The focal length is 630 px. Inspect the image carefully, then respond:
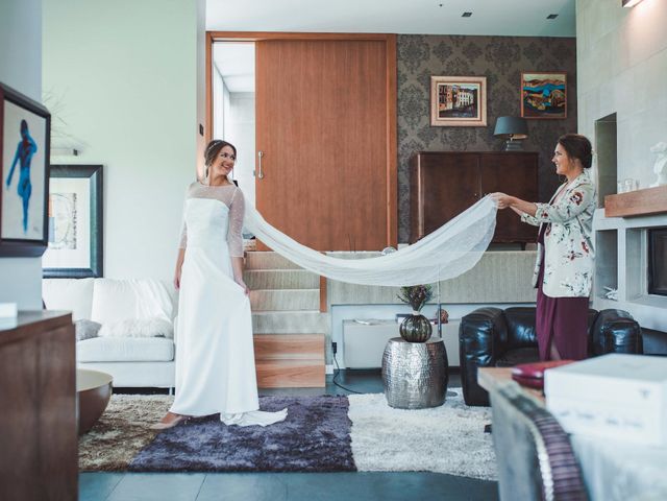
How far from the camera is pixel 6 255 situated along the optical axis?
2104 mm

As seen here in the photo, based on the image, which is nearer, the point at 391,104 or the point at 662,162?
the point at 662,162

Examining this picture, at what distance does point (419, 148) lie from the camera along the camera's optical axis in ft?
25.4

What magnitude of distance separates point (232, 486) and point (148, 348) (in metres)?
2.07

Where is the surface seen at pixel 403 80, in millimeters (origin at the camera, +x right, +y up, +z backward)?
(866, 2086, -7746)

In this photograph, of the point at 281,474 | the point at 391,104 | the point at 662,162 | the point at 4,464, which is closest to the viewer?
the point at 4,464

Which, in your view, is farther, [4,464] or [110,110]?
[110,110]

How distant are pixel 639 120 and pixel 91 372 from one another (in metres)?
4.72

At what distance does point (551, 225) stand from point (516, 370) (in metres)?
1.76

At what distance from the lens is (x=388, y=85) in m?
7.73

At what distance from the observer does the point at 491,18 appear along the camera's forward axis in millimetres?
7215

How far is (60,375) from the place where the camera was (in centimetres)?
176

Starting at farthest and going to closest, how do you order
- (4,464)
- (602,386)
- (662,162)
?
1. (662,162)
2. (4,464)
3. (602,386)

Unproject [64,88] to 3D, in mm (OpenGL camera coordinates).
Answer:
(-2453, 1476, -5727)

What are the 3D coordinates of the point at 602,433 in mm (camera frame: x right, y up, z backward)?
(440, -299, -1027)

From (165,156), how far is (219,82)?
4.42 m

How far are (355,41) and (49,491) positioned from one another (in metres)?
6.94

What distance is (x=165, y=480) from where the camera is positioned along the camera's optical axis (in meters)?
2.79

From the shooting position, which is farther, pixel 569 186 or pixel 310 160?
pixel 310 160

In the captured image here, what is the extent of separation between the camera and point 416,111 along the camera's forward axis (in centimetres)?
775

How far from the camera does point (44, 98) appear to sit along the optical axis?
5574 mm

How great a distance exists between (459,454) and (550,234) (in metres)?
1.15

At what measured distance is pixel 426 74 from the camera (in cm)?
775
